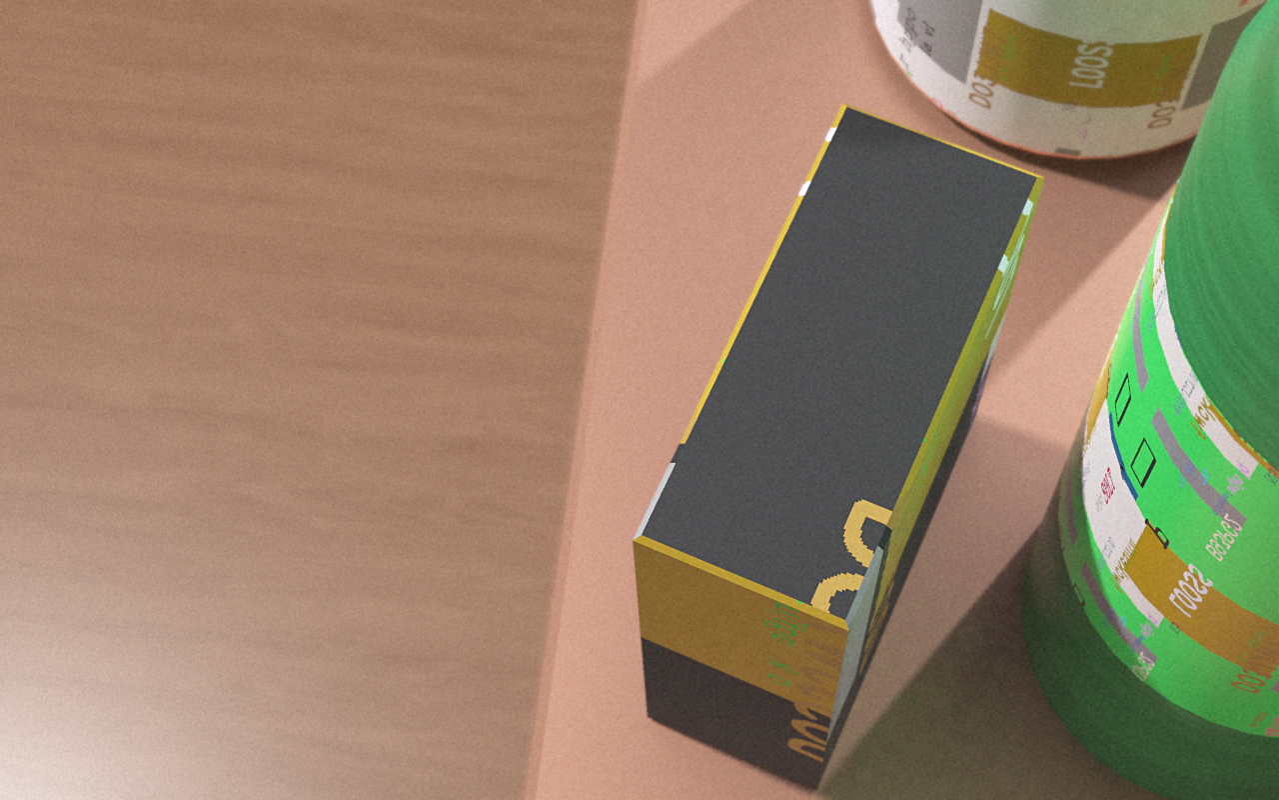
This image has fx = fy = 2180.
Calculate the distance from the box at pixel x=826, y=442 to pixel x=817, y=755.
Approx. 64 millimeters
Compute the norm of the vector from pixel x=1240, y=545 to pixel x=1095, y=414.
Approx. 37 millimeters
Work out whether pixel x=147, y=369 or pixel x=1240, y=545 is the more distant one.
Pixel x=147, y=369
